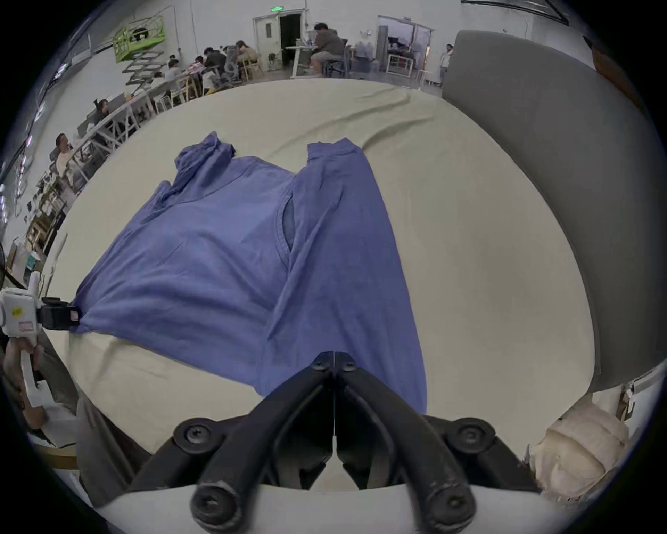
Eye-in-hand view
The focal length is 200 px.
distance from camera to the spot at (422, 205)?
26.0 centimeters, roughly.
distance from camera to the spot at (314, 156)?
30.4 centimeters, roughly.
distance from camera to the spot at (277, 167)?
29.5 centimeters, roughly.
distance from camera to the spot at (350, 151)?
31.7 centimeters, roughly.
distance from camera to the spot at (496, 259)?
22.4 centimeters, roughly.
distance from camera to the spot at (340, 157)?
30.6 centimeters, roughly.
